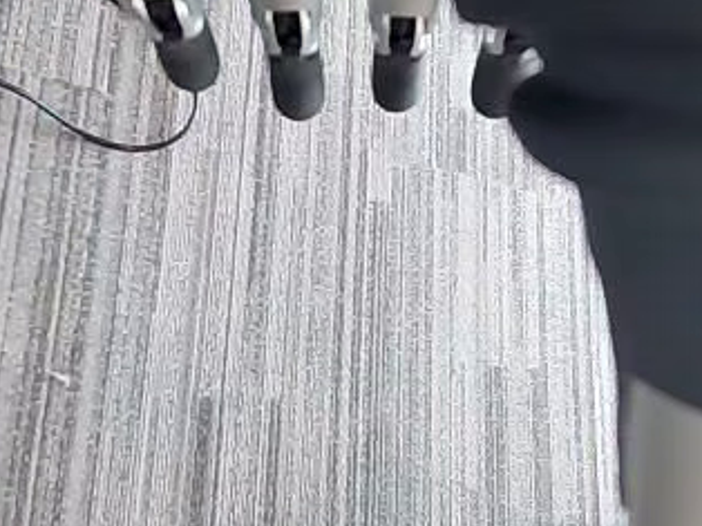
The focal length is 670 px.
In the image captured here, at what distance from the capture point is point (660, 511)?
0.070 m

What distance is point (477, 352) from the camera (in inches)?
30.60

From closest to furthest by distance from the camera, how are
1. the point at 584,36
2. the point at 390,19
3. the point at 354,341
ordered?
the point at 584,36, the point at 390,19, the point at 354,341

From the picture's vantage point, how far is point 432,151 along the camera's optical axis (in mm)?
767

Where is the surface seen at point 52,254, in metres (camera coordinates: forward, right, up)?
(0.561, -0.244, 0.009)

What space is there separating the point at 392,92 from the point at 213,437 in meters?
0.499

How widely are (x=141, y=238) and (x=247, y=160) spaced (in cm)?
12.5

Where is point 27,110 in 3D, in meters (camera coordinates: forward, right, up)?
(0.556, -0.267, 0.127)

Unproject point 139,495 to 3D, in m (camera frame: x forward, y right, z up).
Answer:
(0.581, -0.173, -0.188)

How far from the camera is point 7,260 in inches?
21.51

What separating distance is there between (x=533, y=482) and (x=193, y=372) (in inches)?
16.92

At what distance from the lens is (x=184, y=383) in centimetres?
60.5

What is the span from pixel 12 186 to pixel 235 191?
187mm

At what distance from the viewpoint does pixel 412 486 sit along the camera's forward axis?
0.719 metres

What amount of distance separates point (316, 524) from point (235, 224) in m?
0.289

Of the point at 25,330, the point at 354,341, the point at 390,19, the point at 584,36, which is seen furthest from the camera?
the point at 354,341

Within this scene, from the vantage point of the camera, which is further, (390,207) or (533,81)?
(390,207)

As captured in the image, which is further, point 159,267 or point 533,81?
point 159,267

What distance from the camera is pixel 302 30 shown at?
15.3cm

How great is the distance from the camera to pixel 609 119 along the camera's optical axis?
5.2 cm

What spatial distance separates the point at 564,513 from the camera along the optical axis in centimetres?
82.6

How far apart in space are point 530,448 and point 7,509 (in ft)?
1.780

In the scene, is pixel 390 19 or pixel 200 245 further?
pixel 200 245
